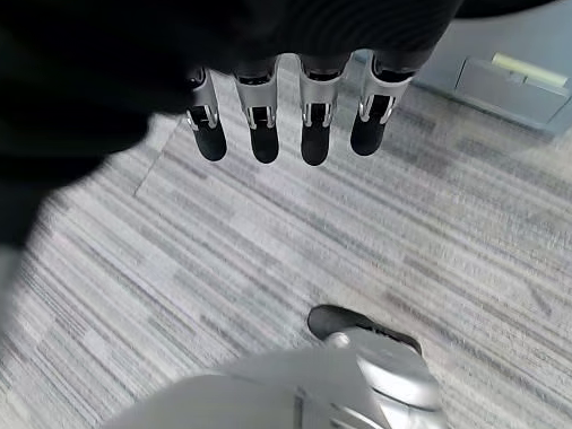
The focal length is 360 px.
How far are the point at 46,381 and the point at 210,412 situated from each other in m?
0.80

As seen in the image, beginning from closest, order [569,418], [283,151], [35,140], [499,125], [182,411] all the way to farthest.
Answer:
[35,140], [182,411], [569,418], [499,125], [283,151]

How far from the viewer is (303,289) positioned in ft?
2.04

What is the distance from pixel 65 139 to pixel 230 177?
62.2 cm

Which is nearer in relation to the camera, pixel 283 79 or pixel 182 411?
pixel 182 411

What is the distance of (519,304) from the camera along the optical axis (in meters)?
0.52

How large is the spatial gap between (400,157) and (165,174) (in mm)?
479

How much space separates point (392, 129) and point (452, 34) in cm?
17.0

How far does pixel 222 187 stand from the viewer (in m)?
0.72

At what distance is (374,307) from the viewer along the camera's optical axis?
579mm

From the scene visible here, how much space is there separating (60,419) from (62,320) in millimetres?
206

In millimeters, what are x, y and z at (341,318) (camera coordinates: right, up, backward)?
(89, -168, -559)

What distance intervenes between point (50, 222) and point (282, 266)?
599 mm

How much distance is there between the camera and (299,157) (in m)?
0.68

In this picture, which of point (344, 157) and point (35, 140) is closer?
point (35, 140)

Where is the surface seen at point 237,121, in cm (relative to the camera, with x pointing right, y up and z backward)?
(-9.8, 18.9, -74.0)

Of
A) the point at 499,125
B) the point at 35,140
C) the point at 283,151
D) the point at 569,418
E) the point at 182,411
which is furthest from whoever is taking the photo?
the point at 283,151

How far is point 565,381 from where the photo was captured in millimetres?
483

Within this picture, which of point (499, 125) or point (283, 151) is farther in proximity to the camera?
point (283, 151)

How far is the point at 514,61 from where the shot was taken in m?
0.49

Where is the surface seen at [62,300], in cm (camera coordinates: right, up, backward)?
(-50.1, -19.5, -78.6)

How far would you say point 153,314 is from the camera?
27.71 inches

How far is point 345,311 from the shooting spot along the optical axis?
577 mm
